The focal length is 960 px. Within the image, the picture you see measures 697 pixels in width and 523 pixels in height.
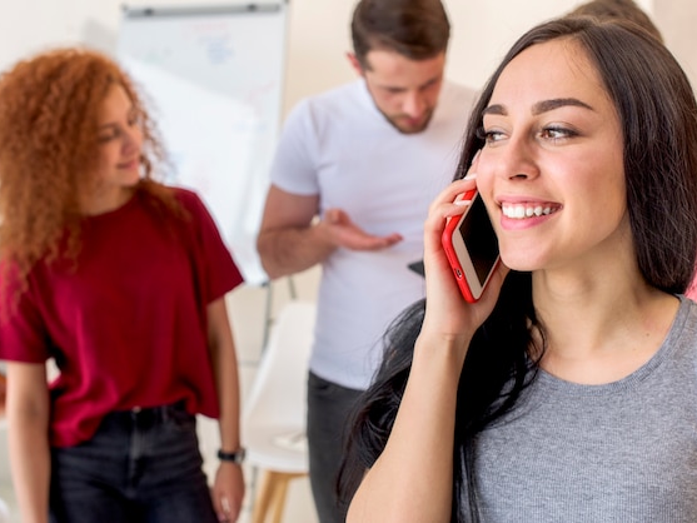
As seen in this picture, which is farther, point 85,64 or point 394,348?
point 85,64

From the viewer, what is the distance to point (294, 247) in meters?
2.05

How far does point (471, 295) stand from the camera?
110 cm

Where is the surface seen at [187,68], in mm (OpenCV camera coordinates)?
(-562, -673, 3337)

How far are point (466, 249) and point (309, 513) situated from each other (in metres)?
2.52

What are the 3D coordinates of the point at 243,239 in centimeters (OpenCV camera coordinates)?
(-35, -7, 322)

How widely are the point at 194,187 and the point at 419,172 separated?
1.51 meters

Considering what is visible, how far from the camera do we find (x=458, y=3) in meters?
3.30

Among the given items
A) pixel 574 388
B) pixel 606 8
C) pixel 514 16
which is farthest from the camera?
pixel 514 16

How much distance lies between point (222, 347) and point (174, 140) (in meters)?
1.51

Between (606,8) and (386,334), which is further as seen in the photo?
(606,8)

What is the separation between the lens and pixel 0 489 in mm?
3654

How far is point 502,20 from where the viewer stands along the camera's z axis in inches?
128

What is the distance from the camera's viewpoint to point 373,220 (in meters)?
1.99

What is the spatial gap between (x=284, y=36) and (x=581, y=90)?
2.30m

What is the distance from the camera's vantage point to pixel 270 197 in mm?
2126

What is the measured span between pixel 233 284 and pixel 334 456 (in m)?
0.41

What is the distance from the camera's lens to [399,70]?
1.83m

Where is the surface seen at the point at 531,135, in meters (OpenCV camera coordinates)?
(0.20, -0.14, 1.04)

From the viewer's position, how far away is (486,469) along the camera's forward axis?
107 centimetres

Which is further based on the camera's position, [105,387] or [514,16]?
[514,16]

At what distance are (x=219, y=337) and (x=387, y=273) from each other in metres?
0.37

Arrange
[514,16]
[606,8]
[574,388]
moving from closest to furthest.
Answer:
[574,388]
[606,8]
[514,16]
